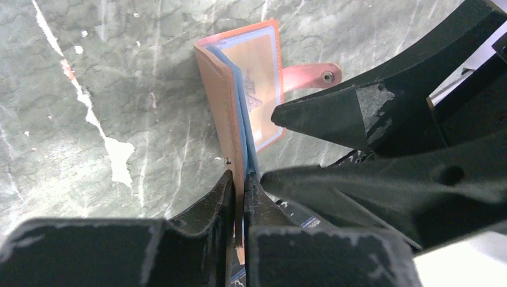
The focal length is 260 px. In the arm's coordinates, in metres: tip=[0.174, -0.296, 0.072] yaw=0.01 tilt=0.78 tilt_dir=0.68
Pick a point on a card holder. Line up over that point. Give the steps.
Card holder: at (237, 89)
Going straight down, the gripper lands at: (191, 138)
Offset right in the image ≈ -0.008 m, ignoring height (the point only appears right of the landing spot because of the viewpoint)
Offset up in the image ≈ 0.052 m
Image right, in the arm's axes = (cos(yaw), sin(yaw)) = (cos(0.01), sin(0.01)) = (1.000, 0.010)
Image up, in the arm's axes = (-sin(yaw), cos(yaw)) = (-0.010, 1.000)
Move = offset right × image right + offset up × image up = -0.008 × (1.000, 0.010) + 0.052 × (-0.010, 1.000) = (-0.009, 0.052) m
Target = tip + move = (0.174, -0.296) + (-0.009, 0.052) = (0.165, -0.244) m
Distance to move = √((-0.009)² + 0.052²) = 0.053 m
Lined up already (within 0.02 m)? 0.053 ≥ 0.02, so no
